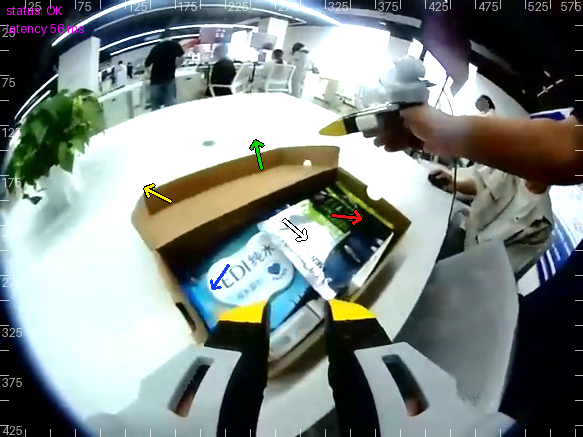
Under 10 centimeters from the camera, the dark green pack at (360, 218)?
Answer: no
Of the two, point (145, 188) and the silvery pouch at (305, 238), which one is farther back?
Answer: point (145, 188)
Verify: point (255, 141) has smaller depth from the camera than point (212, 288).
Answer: no
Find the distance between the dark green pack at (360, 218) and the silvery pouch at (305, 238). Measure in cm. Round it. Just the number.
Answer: 9
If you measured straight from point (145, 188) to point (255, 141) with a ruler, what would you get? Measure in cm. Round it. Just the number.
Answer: 32
